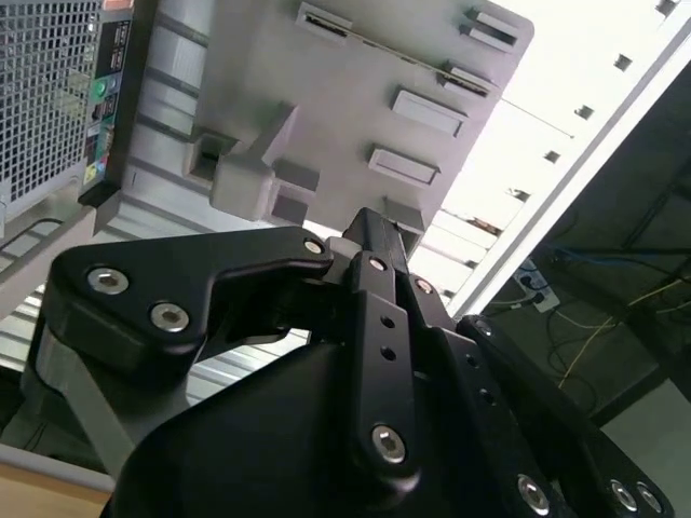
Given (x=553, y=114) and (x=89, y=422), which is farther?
(x=553, y=114)

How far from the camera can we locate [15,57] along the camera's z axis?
20.4cm

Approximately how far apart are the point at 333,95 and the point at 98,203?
0.668 feet

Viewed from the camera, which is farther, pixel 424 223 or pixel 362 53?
pixel 424 223

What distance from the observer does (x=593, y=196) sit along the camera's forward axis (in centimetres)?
119.9

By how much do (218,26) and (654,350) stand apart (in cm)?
145.7

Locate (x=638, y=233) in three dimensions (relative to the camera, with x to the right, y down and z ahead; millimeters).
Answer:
(869, -65, 1248)

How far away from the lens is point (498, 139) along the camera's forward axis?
34.8 centimetres

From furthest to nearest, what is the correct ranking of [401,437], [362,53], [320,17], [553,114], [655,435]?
1. [655,435]
2. [553,114]
3. [362,53]
4. [320,17]
5. [401,437]

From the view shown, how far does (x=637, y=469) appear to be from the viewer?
0.089m

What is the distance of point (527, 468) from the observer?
2.80 inches

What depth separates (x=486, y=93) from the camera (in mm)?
302

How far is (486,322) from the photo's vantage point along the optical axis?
0.408 feet

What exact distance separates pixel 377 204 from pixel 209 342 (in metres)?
0.289

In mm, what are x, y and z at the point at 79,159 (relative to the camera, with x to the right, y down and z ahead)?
(-191, -70, 305)

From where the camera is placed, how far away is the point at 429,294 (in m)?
0.127

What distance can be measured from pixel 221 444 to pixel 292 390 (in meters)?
0.017

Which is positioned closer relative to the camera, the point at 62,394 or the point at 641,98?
the point at 62,394

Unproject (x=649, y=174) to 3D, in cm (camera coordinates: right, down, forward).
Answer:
(83.5, -22.3, 115.6)

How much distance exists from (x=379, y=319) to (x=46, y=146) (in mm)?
269

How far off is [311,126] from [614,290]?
4.432ft

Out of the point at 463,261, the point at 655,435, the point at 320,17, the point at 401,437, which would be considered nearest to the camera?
the point at 401,437

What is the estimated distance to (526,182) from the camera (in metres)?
0.366
